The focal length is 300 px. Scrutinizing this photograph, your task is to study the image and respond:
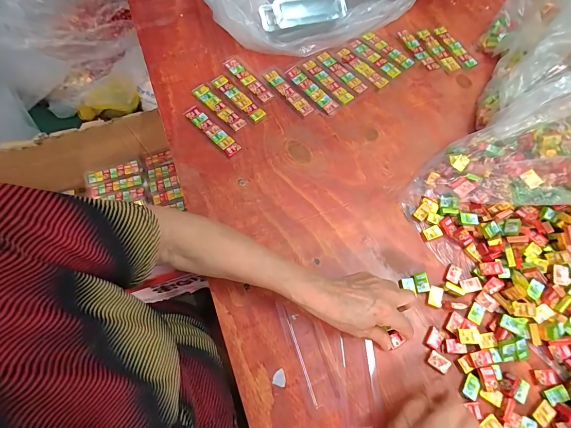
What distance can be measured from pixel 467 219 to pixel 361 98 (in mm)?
277

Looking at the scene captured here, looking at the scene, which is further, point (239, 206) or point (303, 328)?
point (239, 206)

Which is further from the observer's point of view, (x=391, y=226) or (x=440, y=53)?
(x=440, y=53)

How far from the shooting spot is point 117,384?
245 mm

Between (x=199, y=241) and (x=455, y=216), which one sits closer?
(x=199, y=241)

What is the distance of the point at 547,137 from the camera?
1.355 ft

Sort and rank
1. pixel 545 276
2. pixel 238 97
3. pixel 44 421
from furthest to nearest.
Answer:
pixel 238 97, pixel 545 276, pixel 44 421

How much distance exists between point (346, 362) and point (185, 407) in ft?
0.62

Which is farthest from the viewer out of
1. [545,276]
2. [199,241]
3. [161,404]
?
[545,276]

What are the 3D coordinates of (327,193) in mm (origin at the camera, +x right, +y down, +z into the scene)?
(67, -32, 466)

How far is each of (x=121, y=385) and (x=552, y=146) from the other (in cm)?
58.4

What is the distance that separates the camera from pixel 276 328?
0.39 metres

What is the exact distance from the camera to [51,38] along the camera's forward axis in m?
1.18

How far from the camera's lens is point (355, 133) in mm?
510

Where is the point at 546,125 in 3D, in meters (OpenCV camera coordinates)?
(0.369, -0.126, 0.405)

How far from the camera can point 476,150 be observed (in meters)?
0.45

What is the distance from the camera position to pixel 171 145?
504 millimetres

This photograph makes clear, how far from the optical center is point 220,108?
20.60 inches

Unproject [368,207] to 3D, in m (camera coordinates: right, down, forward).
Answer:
(0.129, -0.011, 0.459)

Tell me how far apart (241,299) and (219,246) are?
0.10m

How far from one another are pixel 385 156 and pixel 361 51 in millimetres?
244

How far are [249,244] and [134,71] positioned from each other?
1194 millimetres

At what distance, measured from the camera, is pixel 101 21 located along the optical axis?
1.33 metres
